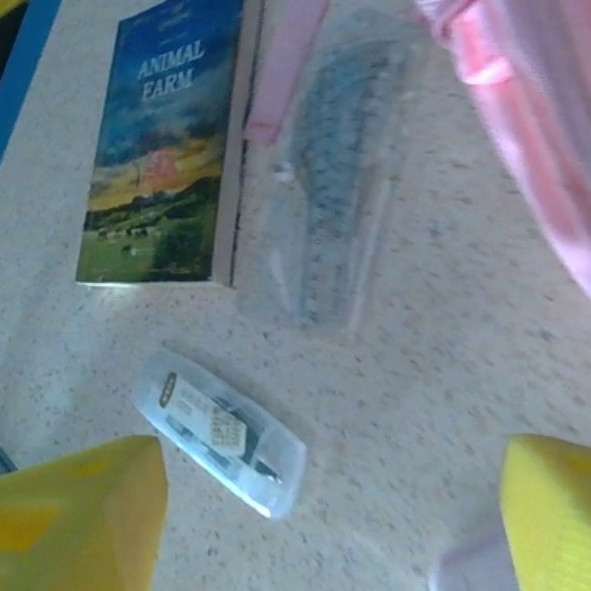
the book near (168, 132) side relative to gripper (left/right): Left.
fingertip advance needed to reach the book near (168, 132): 33.5 cm.
